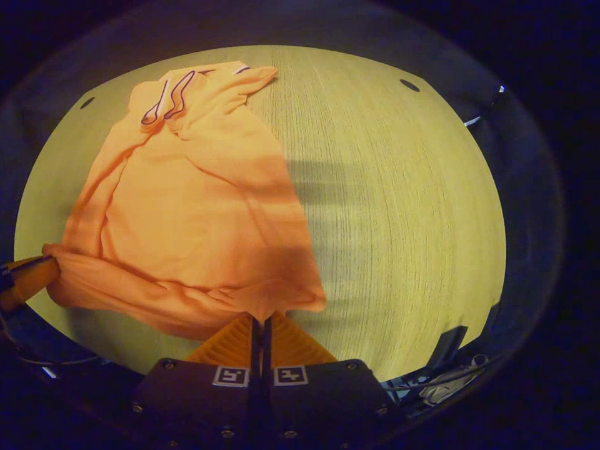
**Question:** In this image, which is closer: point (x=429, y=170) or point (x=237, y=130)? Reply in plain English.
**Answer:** I'd say point (x=237, y=130).

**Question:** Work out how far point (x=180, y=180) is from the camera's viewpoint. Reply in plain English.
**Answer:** About 0.167 m from the camera.

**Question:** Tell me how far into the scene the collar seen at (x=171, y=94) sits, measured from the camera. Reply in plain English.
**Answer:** The collar seen at (x=171, y=94) sits about 0.175 m away.

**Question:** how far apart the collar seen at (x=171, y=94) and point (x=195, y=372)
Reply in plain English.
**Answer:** Roughly 0.330 m.

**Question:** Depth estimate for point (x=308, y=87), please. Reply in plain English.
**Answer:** Roughly 0.240 m.

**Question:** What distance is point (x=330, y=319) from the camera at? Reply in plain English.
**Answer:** 0.163 m.

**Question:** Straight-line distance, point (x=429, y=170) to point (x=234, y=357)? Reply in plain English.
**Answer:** roughly 0.293 m

